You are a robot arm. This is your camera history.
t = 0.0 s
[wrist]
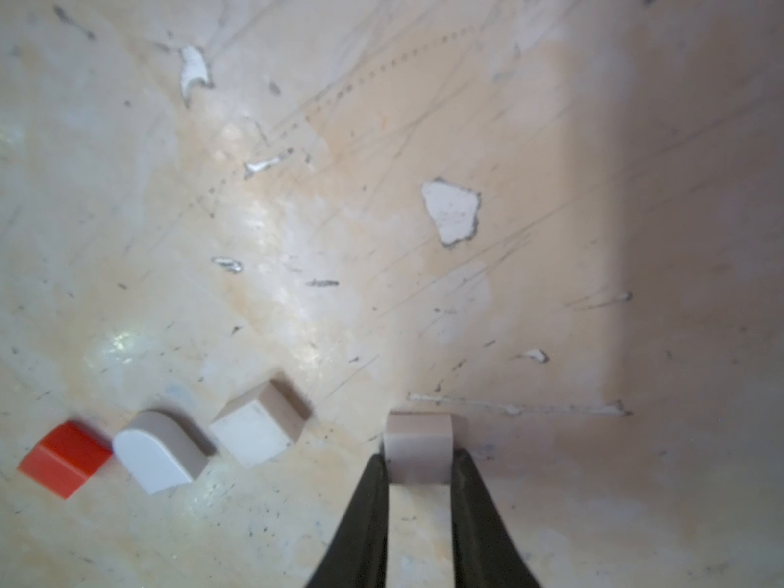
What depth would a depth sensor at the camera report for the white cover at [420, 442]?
It's about 0.087 meters away.
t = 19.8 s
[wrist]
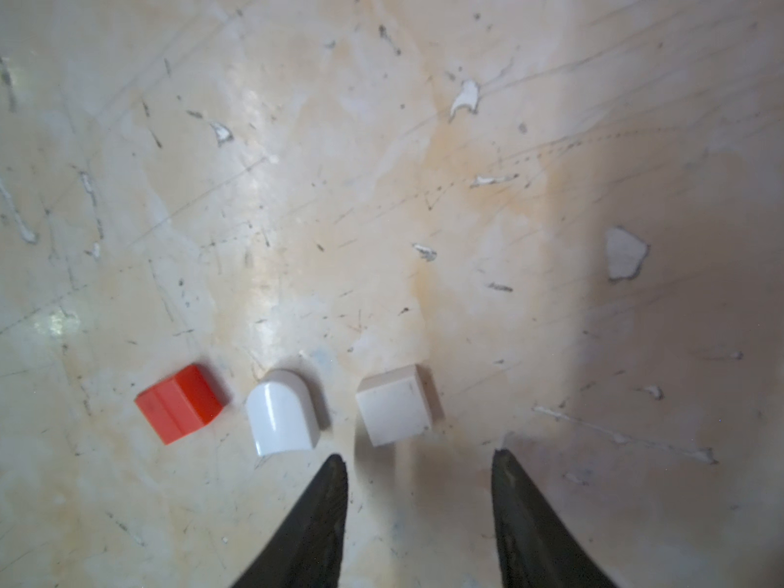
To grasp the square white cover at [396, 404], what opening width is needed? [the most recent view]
Just about 0.019 meters.
